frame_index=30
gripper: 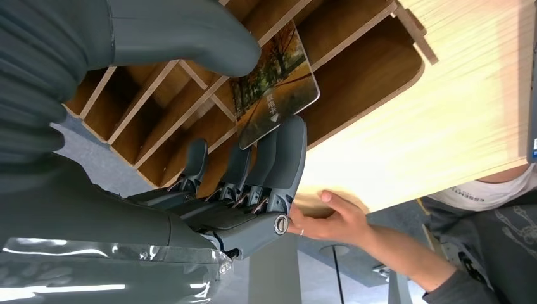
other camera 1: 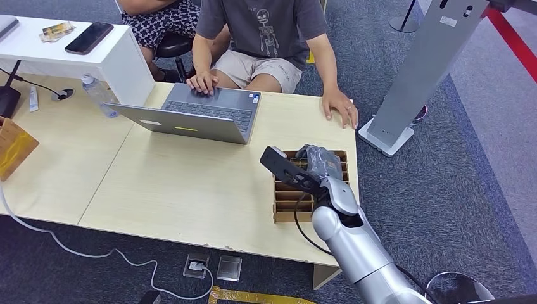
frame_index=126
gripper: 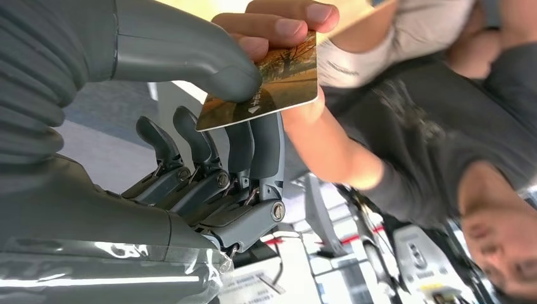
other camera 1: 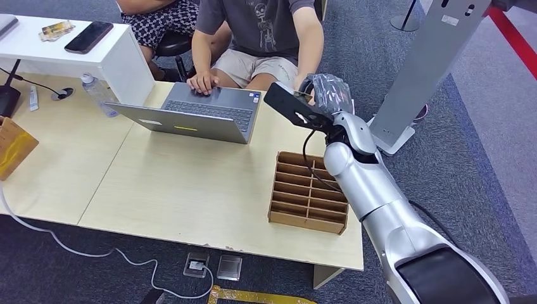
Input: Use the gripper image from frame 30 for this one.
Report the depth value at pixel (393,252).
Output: The scene depth at pixel (393,252) is 438 mm.
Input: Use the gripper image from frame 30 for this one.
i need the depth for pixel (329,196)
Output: In camera coordinates, pixel (329,196) has a depth of 417 mm.
